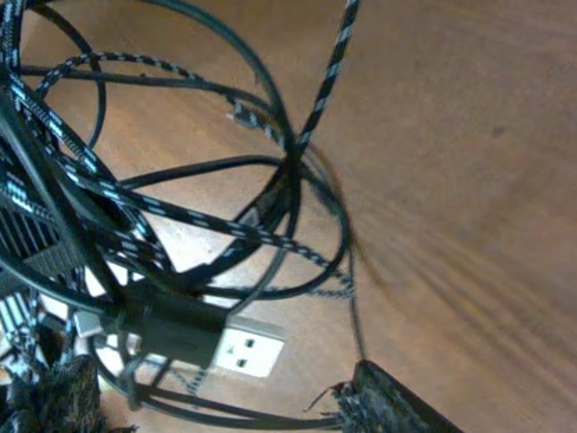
the spot at pixel (382, 401)-the spot at pixel (190, 394) closer to camera:
spot at pixel (382, 401)
range offset the spot at pixel (357, 50) behind the spot at pixel (555, 157) (metres):
0.09
direct distance the spot at pixel (518, 188)–the spot at pixel (382, 401) (metres):
0.26
distance camera to the spot at pixel (452, 92) (metres):
0.34
